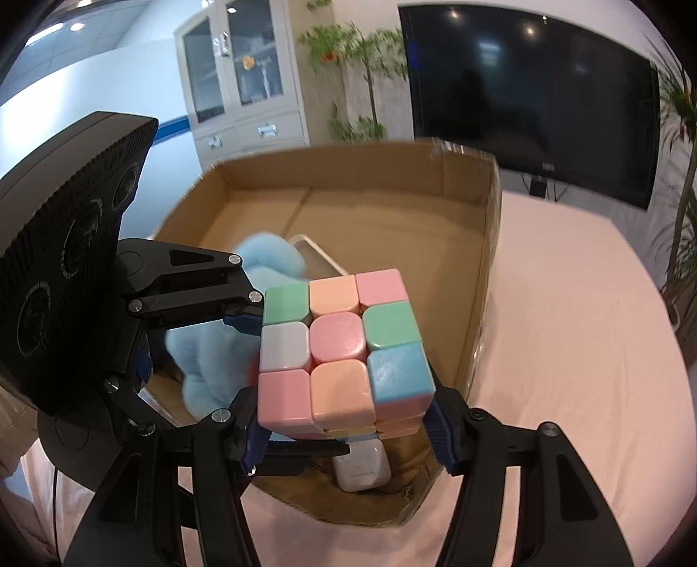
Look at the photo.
Which half of a non-mirrored copy of this photo contains the black screen, right or left? Format: JSON
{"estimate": "right"}
Suppose a robot must pull the plush, not push it, so it lines up with the image centre. Which side of the plush should the gripper hold, right or left? Format: JSON
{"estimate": "right"}
Say someone nudges the plush straight away from the middle of the picture. Would it slide left or right? Format: JSON
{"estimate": "left"}
Scanning the picture right to left like Arabic text, which would you reach first, the cube at [344, 353] or the black screen? Format: JSON
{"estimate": "the black screen"}
